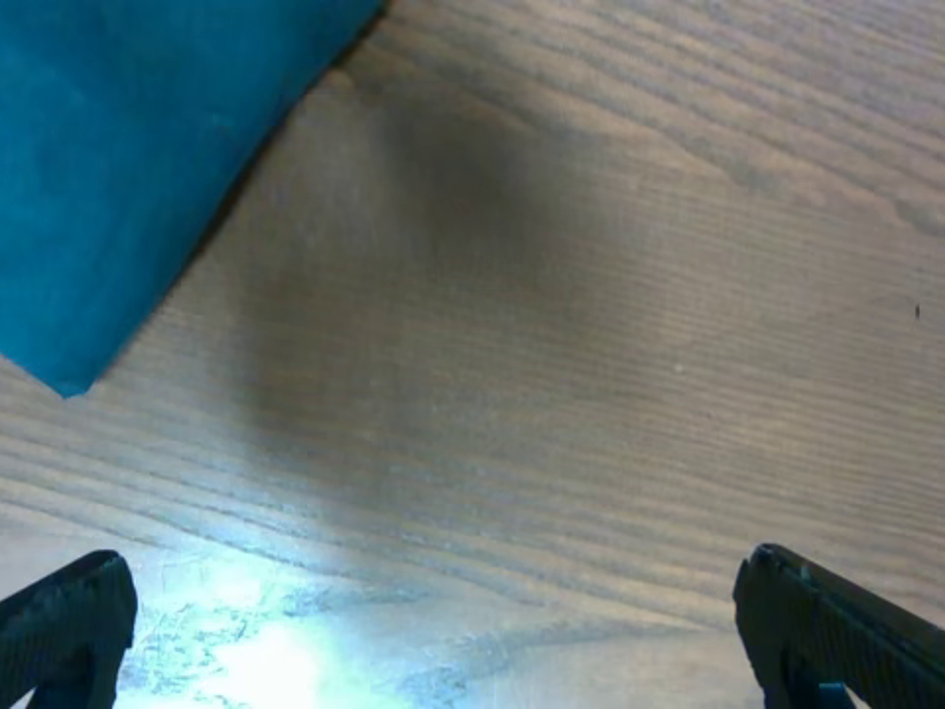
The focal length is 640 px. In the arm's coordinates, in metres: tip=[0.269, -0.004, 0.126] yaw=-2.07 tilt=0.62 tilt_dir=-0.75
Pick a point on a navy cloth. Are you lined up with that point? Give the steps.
Navy cloth: at (36, 128)
Going straight down, the gripper lands at: (366, 503)
Gap right in the image ≈ -0.094 m
Gap up in the image ≈ 0.101 m
Image right, in the arm's axes = (cos(yaw), sin(yaw)) = (cos(-2.07), sin(-2.07)) = (-0.479, -0.878)
Image up, in the arm's axes = (-sin(yaw), cos(yaw)) = (0.878, -0.479)
Move = gap right · image right + gap up · image up = -0.094 · (-0.479, -0.878) + 0.101 · (0.878, -0.479) = (0.134, 0.034) m
Goal = tip + move = (0.269, -0.004) + (0.134, 0.034) = (0.403, 0.030) m
Length of the move = √(0.134² + 0.034²) = 0.138 m
Lined up (within 0.02 m)? 0.138 ≥ 0.02, so no
